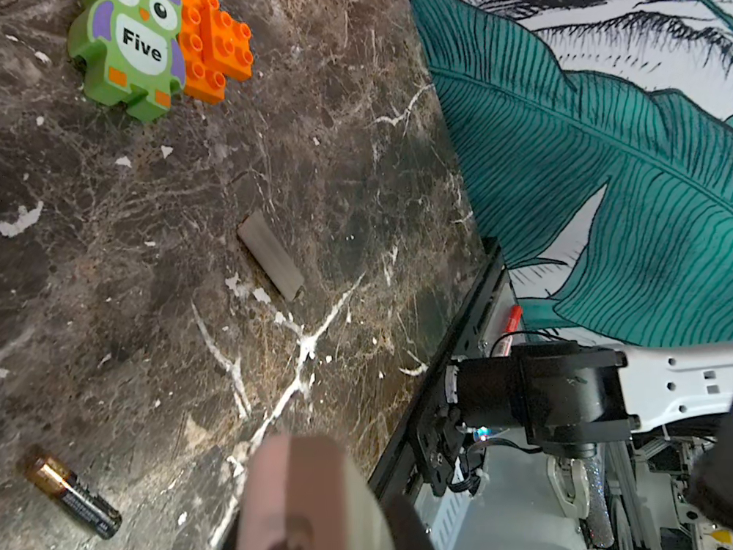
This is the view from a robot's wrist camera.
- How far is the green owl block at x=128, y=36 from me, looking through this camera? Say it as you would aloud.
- twenty-two centimetres
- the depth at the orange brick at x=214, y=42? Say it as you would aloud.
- twenty-seven centimetres
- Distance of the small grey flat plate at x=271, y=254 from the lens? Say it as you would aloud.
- thirty-two centimetres
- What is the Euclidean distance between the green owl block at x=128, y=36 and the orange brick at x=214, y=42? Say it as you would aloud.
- six centimetres
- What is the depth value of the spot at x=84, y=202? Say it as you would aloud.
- twenty-one centimetres
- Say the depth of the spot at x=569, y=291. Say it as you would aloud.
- seventy-five centimetres
